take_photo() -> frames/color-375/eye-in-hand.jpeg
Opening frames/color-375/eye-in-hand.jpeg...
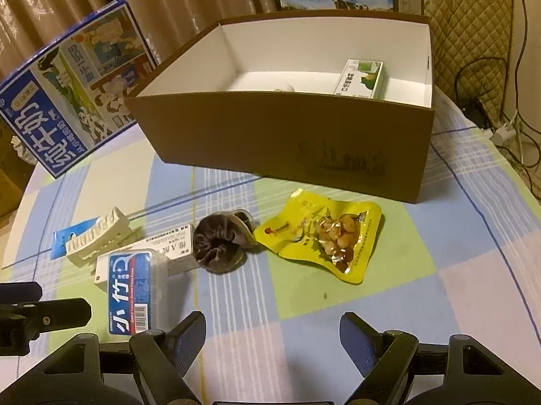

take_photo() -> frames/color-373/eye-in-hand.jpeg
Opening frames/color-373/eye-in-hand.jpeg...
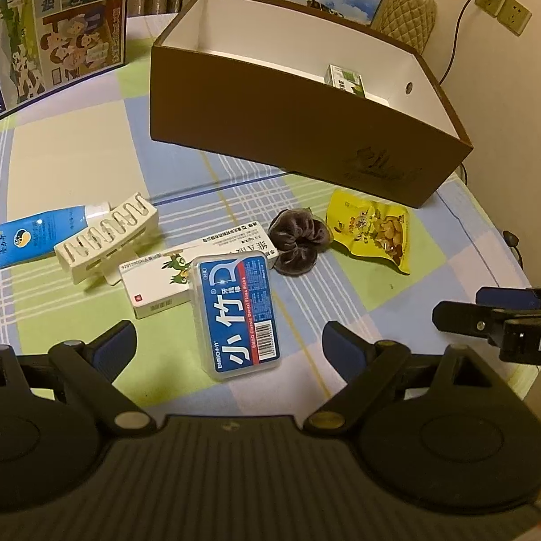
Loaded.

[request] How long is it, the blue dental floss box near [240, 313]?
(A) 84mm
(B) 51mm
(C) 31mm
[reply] A
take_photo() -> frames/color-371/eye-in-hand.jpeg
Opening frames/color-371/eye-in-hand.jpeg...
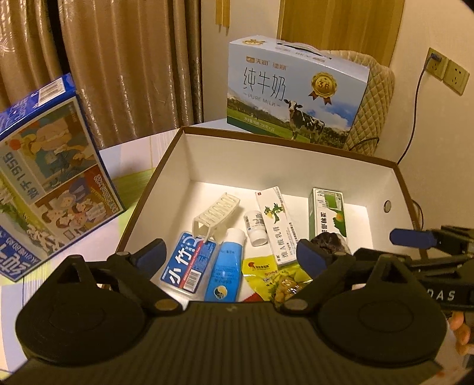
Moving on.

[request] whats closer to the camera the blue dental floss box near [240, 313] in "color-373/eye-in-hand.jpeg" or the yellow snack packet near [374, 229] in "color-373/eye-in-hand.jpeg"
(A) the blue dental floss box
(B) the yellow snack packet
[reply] A
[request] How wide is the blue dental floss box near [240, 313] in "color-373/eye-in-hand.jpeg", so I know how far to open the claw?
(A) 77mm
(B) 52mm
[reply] B
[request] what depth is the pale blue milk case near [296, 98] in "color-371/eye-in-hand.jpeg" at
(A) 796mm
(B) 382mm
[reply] B
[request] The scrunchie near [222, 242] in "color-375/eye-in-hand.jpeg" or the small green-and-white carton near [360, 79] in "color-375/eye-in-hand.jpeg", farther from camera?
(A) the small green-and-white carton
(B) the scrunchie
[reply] A
